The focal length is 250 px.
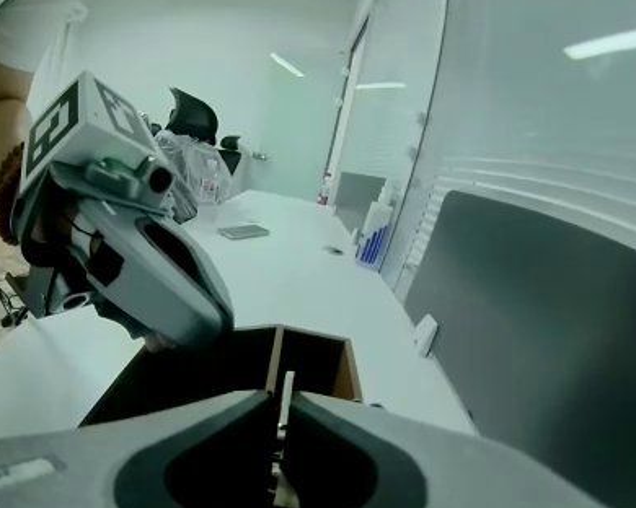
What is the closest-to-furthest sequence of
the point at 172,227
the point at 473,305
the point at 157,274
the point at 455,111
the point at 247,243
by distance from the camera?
the point at 157,274 → the point at 172,227 → the point at 473,305 → the point at 455,111 → the point at 247,243

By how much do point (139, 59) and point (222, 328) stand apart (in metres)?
4.001

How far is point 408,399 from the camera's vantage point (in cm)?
30.1

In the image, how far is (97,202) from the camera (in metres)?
0.091

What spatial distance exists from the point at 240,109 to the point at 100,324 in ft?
9.914

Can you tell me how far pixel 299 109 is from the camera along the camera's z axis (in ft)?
8.598

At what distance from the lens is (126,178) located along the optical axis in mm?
110

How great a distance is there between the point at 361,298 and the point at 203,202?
0.672 m

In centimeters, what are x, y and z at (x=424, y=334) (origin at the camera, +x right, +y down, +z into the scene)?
(18.8, 13.7, 40.7)

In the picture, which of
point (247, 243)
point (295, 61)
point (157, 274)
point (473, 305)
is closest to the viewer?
point (157, 274)

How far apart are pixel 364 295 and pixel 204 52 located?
3.418 m

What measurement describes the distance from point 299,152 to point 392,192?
2.304 metres

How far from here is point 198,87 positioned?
2.460m

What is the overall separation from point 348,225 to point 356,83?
1240mm

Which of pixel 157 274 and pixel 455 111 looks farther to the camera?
pixel 455 111

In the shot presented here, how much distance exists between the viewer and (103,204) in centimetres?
9.5

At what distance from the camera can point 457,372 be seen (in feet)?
1.079

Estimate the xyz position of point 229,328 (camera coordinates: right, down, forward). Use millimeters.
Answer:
(-42, 36, 109)

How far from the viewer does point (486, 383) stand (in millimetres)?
273

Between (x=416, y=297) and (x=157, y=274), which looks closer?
(x=157, y=274)

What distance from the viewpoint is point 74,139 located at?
0.079 m

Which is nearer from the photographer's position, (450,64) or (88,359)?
(88,359)

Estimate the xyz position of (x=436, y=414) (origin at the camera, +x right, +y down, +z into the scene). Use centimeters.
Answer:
(16.3, 20.8, 28.0)
